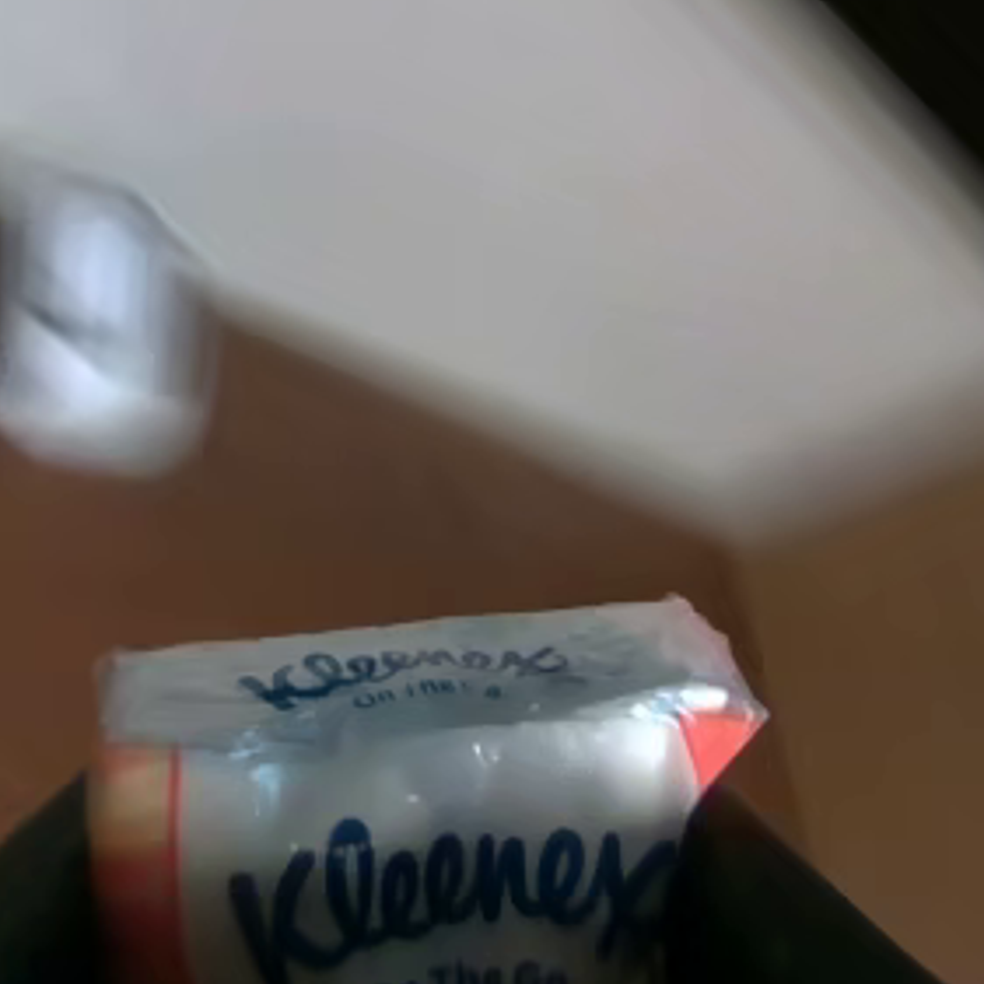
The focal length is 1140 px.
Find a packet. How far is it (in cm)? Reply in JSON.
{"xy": [390, 796], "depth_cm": 7.2}
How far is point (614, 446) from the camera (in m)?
1.027
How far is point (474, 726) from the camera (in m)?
0.074
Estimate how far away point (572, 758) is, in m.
0.074
